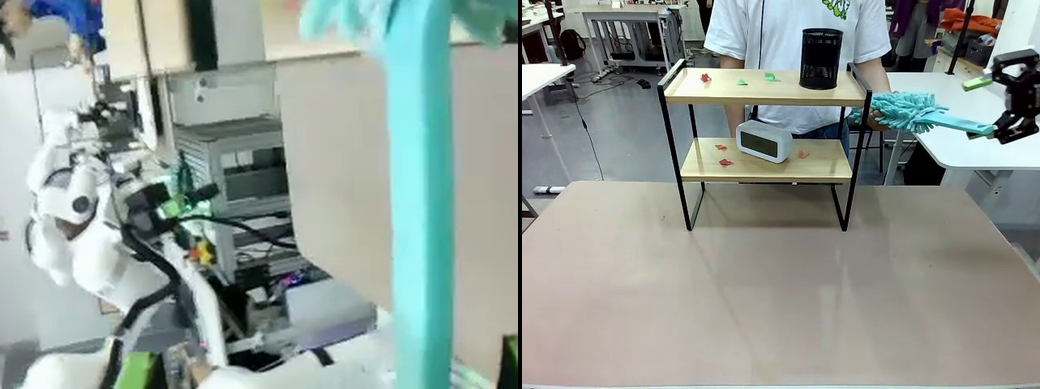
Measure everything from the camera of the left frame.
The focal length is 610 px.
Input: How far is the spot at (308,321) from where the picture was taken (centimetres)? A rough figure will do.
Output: 258 cm
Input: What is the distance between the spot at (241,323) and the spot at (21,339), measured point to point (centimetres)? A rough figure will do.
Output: 433 cm
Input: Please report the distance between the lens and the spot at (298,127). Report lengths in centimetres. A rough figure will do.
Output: 106 cm
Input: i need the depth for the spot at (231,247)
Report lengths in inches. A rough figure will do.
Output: 98 in
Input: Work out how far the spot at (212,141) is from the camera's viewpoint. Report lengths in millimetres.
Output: 2371 mm
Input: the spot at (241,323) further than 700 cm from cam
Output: no
